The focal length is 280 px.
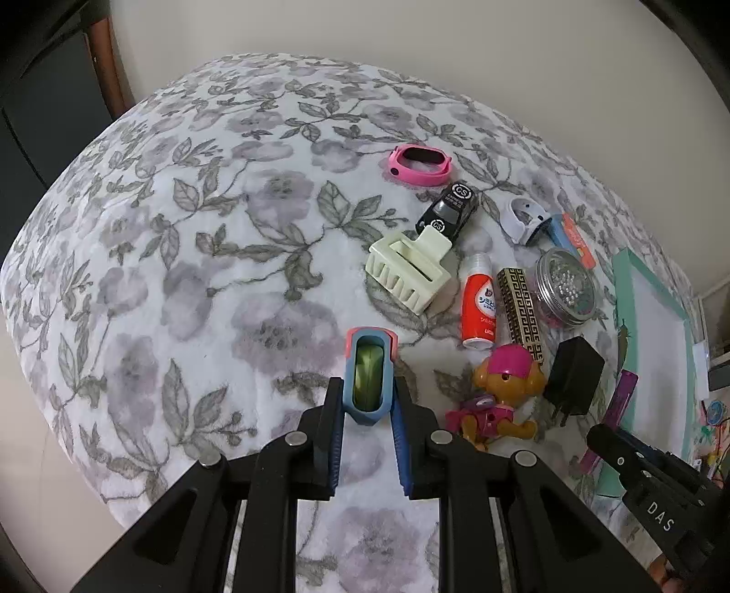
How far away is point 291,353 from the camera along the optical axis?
174 millimetres

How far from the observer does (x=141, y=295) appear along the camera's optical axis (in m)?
0.17

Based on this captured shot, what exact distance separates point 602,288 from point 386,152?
28.8cm

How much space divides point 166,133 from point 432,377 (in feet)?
1.42

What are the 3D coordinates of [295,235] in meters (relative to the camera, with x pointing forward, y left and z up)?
(0.207, 0.053, 0.060)

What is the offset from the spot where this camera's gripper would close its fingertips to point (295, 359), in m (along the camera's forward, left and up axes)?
(0.043, 0.043, 0.005)

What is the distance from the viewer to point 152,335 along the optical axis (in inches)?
6.44

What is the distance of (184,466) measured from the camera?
5.35 inches

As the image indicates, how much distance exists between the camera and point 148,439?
0.450ft

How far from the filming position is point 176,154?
235mm

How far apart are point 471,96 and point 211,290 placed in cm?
51.1

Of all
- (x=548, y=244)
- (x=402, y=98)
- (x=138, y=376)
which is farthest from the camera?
(x=402, y=98)

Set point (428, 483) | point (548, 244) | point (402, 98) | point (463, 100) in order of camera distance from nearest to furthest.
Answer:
1. point (428, 483)
2. point (548, 244)
3. point (402, 98)
4. point (463, 100)

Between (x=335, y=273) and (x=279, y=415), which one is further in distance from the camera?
(x=335, y=273)

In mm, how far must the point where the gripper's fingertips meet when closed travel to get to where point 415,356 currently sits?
64

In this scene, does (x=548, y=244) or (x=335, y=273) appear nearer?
(x=335, y=273)

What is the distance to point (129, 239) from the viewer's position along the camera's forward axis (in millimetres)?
189

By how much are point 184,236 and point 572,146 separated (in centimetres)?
59.7

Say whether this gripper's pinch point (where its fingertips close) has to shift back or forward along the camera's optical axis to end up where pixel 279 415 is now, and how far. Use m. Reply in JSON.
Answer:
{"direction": "forward", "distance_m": 0.029}

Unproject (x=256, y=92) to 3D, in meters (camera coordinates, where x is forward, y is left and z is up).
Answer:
(0.298, 0.160, 0.328)

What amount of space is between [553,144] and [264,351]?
54.2 centimetres

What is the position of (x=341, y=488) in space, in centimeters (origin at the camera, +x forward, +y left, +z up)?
(14.7, 1.3, -10.6)

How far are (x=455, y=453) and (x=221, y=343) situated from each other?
160 millimetres

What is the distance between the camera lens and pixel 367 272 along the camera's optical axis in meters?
0.20

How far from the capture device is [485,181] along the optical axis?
0.26 meters

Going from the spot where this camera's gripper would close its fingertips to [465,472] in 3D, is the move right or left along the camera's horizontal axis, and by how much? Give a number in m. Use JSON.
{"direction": "right", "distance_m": 0.026}
